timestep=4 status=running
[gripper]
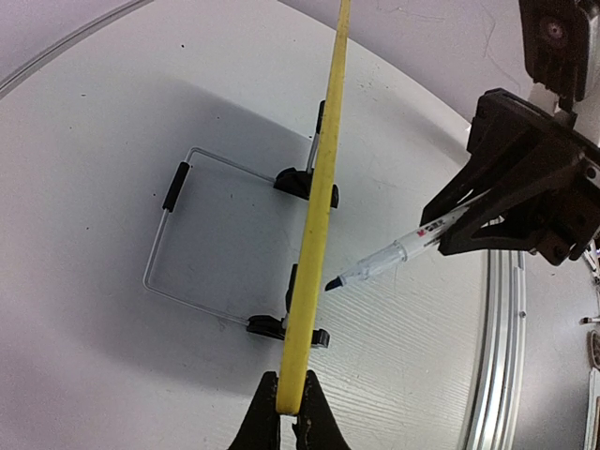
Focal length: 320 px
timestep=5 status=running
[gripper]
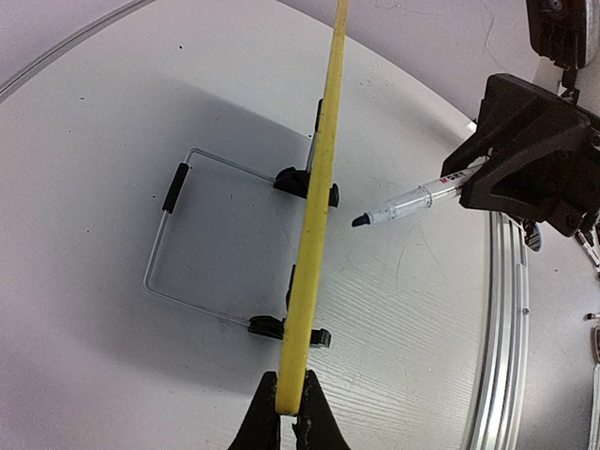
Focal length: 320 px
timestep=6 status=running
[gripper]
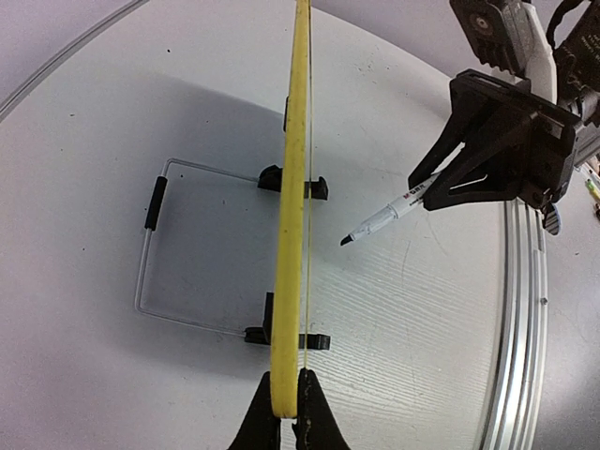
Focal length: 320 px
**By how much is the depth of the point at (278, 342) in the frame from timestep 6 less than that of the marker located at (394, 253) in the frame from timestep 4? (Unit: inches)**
2.5 inches

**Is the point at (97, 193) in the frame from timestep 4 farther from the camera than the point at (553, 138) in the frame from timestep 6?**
yes

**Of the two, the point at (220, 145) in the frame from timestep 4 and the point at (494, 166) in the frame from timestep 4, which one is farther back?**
the point at (220, 145) in the frame from timestep 4

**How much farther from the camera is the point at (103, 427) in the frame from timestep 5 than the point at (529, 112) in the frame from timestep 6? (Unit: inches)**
1.6 inches

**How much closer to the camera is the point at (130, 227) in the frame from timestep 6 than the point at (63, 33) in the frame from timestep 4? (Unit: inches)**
2.7 inches

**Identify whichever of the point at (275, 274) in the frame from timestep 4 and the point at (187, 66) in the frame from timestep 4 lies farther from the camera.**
the point at (187, 66) in the frame from timestep 4

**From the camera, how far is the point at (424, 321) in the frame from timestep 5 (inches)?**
13.2 inches

